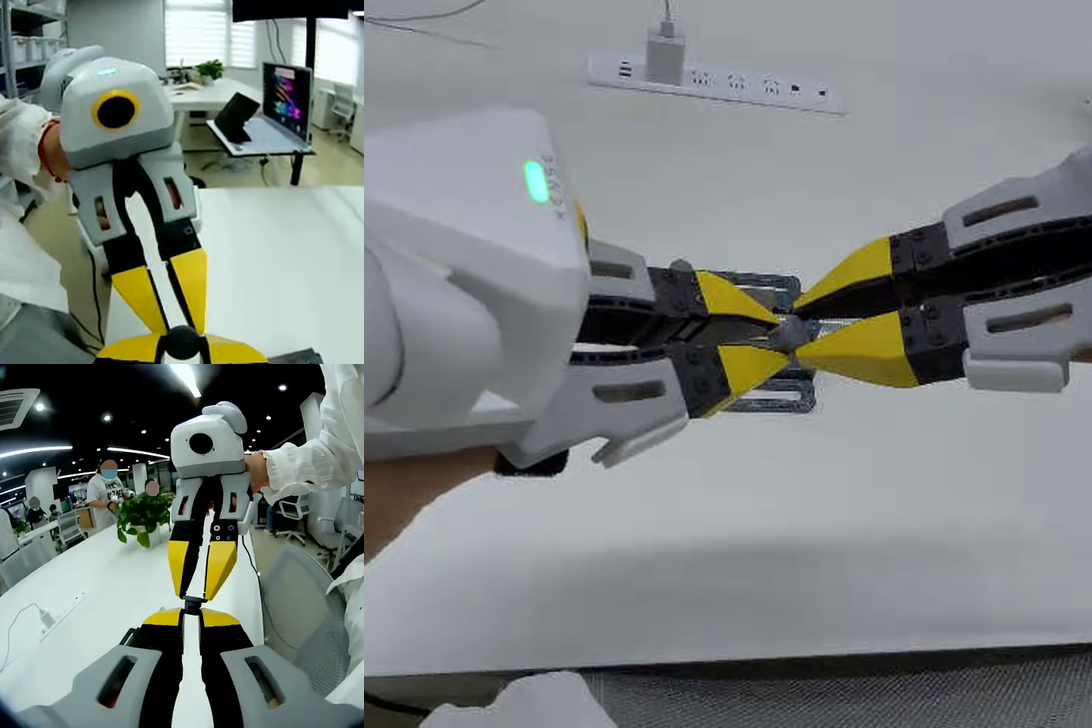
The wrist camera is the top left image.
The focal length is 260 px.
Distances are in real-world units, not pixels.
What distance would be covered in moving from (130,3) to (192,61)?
1.504 metres

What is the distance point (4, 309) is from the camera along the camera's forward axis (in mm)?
192

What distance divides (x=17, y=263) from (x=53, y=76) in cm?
17.5

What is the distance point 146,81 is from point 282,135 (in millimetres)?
783

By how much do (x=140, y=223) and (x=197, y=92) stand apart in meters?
2.058

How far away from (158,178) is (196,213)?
0.035m

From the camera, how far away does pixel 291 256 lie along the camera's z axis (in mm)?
484

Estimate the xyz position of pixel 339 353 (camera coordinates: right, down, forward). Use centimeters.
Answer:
(25.1, 25.6, 28.3)

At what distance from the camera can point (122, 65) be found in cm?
14.6

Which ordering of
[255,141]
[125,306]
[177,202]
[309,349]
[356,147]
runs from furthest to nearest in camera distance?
[356,147] → [255,141] → [125,306] → [309,349] → [177,202]

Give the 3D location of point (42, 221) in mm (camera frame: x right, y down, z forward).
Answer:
(-1071, 279, 1779)

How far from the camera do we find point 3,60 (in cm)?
134.0

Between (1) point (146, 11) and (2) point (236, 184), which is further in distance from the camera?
(1) point (146, 11)

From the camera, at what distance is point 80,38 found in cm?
367.8

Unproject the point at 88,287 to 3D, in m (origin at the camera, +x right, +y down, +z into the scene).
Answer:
(-0.495, 0.550, 1.236)

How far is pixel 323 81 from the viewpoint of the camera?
4.152m

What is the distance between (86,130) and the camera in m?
0.150

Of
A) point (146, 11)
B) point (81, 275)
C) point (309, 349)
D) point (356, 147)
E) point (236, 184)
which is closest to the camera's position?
point (309, 349)

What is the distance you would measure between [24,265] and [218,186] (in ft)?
6.892

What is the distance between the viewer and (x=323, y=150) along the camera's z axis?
3222 millimetres

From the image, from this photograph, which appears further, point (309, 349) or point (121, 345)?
point (309, 349)

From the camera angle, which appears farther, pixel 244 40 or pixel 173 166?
pixel 244 40

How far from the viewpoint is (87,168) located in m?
0.175
